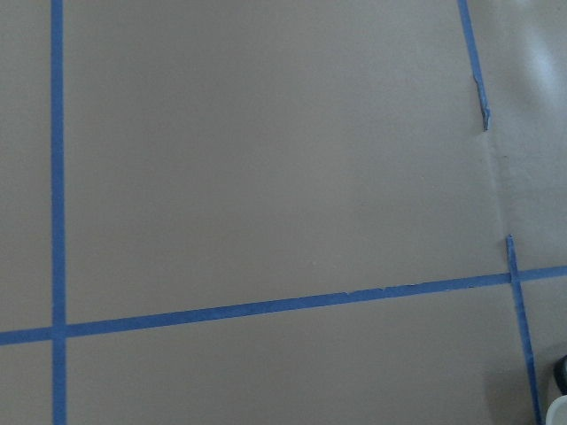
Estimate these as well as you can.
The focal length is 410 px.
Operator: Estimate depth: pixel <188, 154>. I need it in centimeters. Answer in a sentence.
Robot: Pixel <188, 154> has a depth from the camera of 36.2 cm.
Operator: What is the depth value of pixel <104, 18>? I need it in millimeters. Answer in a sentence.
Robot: Relative to the camera, pixel <104, 18> sits at a depth of 371 mm.
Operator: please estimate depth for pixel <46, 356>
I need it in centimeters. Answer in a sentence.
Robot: The depth of pixel <46, 356> is 31.6 cm.
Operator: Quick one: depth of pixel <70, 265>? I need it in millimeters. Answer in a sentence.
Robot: From where the picture was taken, pixel <70, 265> is about 330 mm away.
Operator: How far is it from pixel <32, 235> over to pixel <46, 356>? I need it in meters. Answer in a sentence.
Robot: distance from pixel <32, 235> to pixel <46, 356> is roughly 0.096 m
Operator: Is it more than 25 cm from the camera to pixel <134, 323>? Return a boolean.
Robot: True
